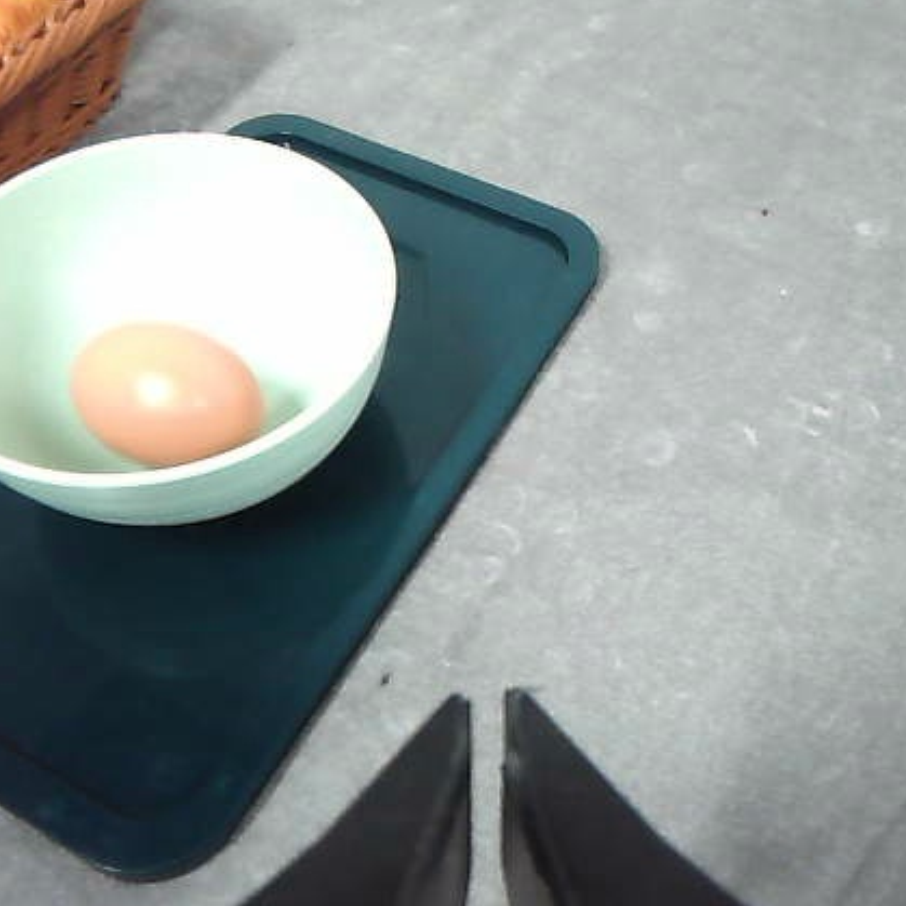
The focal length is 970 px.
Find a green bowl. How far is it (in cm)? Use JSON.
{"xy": [273, 236], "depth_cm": 30.7}
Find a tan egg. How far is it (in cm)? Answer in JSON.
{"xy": [169, 394], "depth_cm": 27.0}
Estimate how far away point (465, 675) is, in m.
0.276
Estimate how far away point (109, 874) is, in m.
0.244
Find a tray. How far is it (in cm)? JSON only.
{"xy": [424, 472], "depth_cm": 31.0}
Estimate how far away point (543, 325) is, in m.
0.341
